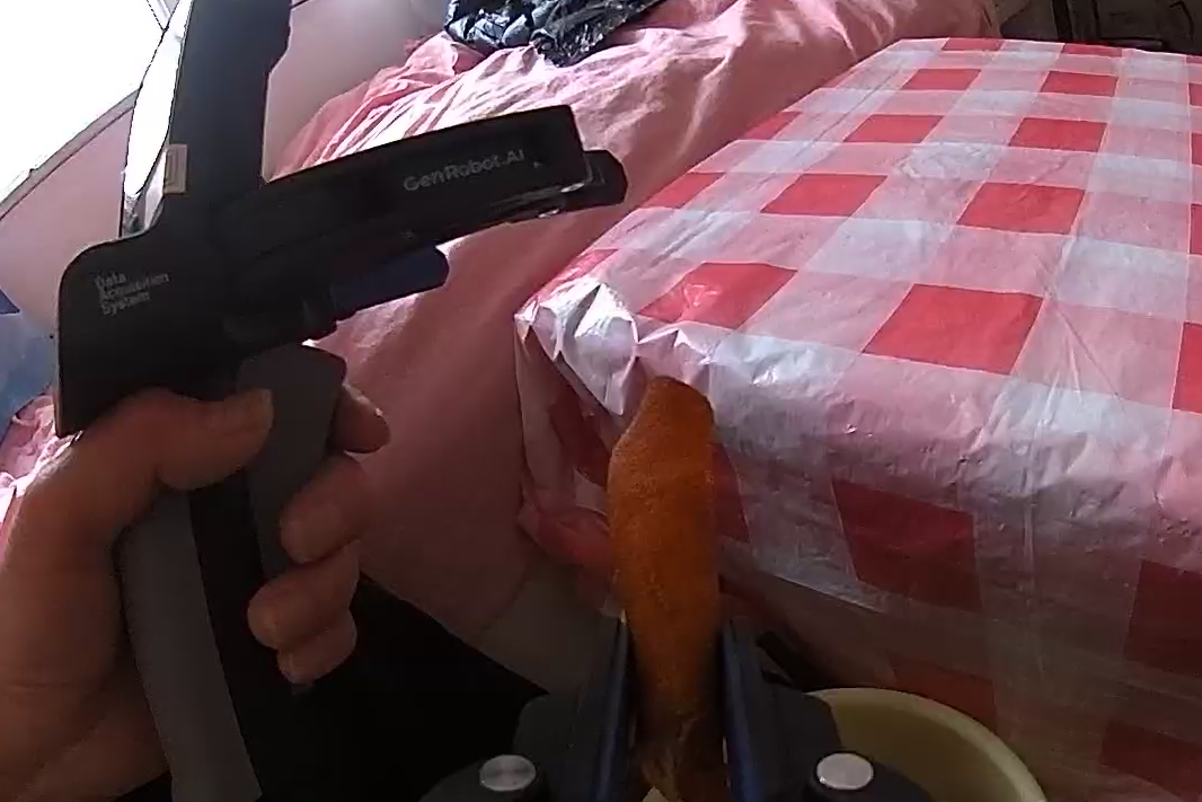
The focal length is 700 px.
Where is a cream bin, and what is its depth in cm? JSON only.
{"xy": [902, 721], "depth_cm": 31.8}
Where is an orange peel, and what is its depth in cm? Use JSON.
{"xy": [665, 529], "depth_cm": 12.1}
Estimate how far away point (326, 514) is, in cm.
15.2
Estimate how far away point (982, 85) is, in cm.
42.0
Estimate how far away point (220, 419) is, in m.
0.121
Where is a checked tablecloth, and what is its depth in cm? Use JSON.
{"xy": [1128, 281], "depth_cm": 22.3}
